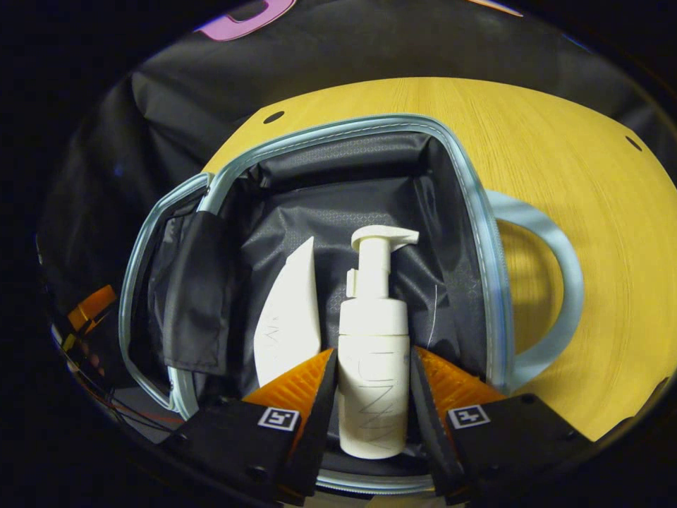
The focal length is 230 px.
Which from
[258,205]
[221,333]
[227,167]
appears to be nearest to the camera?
[221,333]

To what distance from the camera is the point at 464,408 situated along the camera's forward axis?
52mm

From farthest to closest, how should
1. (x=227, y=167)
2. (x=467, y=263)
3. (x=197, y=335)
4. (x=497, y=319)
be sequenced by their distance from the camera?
(x=227, y=167)
(x=197, y=335)
(x=467, y=263)
(x=497, y=319)

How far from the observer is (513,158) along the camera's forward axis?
0.198 m

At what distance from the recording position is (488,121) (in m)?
0.238

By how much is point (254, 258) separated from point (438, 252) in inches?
6.81

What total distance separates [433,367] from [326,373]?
0.190ft

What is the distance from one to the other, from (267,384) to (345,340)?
0.053m

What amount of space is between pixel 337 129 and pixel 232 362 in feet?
0.866

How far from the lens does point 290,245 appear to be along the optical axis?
21.6 centimetres

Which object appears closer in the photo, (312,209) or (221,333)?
(221,333)

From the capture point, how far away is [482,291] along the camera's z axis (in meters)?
0.091

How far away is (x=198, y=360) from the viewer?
0.144 metres

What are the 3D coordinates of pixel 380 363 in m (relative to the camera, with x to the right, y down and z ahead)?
(0.020, 0.066, 0.105)

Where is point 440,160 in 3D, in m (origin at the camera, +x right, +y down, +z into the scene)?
(0.075, -0.082, 0.147)

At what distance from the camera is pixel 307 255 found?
173mm

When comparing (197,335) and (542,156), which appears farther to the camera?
(542,156)

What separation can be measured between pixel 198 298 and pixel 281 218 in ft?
0.410

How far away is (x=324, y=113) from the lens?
38.2 cm

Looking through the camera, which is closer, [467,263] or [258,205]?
[467,263]

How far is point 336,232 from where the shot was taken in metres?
0.203

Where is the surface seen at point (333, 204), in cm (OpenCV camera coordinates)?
(-0.5, -5.5, 21.9)

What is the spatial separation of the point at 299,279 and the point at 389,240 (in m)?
0.073
